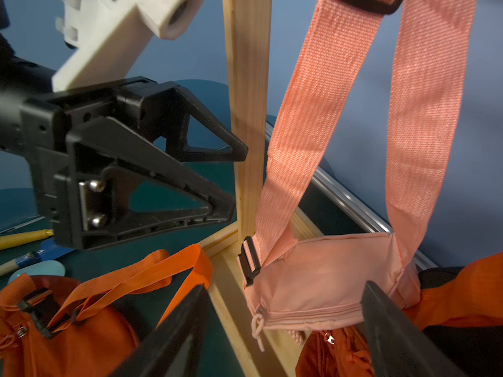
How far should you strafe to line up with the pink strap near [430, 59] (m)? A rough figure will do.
right by 0.08 meters
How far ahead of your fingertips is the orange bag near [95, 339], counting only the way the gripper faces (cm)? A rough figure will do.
11 centimeters
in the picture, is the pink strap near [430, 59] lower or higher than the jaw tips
higher
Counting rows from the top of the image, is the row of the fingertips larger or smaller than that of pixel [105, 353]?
smaller
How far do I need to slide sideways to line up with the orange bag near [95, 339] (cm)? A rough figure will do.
left by 27 centimeters
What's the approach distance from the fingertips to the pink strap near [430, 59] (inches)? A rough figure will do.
3 inches
